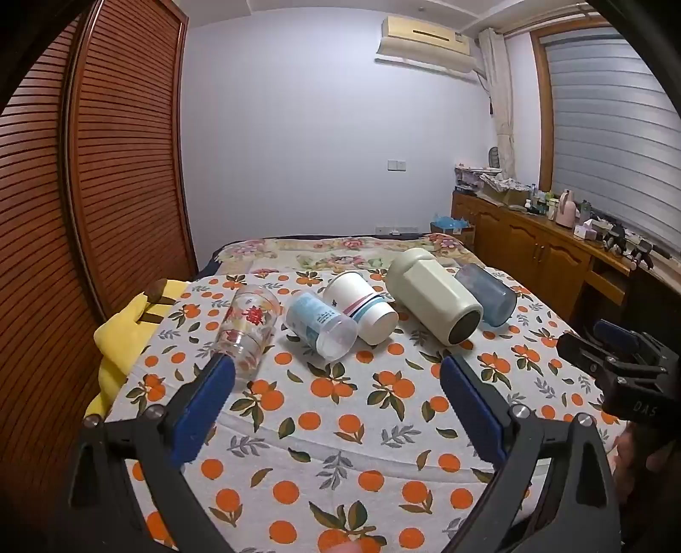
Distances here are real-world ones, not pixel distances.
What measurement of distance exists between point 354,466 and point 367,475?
0.014 m

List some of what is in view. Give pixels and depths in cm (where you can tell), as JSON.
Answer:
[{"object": "yellow cloth", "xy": [124, 336], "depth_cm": 39.1}, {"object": "orange-print cloth", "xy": [341, 426], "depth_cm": 21.5}, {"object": "wooden sideboard", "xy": [532, 238], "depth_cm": 132.6}, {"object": "slatted wooden wardrobe", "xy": [107, 170]}, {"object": "blue translucent cup", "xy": [487, 294], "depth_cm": 34.0}, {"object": "floral blanket", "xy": [341, 251], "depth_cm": 136.1}]

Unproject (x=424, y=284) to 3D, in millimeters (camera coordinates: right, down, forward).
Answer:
(111, 2, 325)

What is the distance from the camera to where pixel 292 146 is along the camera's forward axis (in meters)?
1.908

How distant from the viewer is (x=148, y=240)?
2.653 ft

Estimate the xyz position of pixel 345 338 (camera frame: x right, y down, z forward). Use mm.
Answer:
(8, 62, 288)

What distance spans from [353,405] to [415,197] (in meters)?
2.316

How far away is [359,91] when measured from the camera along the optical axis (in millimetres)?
1747

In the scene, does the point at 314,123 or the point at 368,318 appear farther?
the point at 314,123

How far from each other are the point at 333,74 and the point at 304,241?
59.09 inches

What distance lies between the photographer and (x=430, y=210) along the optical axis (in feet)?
7.637

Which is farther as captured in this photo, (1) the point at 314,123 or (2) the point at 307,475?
(1) the point at 314,123

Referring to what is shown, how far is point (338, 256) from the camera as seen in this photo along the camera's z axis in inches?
50.85

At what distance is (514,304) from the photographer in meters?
0.333

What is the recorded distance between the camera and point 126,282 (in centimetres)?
65.8

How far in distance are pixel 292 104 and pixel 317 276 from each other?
1925 millimetres

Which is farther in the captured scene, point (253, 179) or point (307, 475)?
point (253, 179)

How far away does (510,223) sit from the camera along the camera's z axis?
152.0cm
